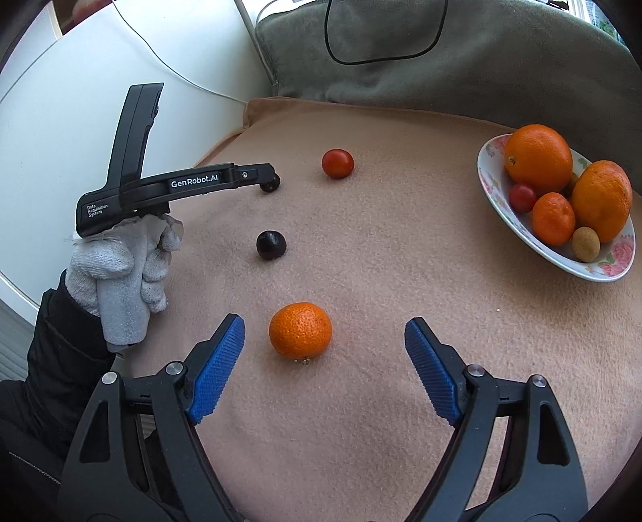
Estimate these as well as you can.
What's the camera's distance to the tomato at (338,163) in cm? 23.6
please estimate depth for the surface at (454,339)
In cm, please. 12.5
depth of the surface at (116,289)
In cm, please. 13.5
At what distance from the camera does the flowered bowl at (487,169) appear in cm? 16.5
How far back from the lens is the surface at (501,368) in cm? 10.4
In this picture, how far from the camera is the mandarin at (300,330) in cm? 12.7
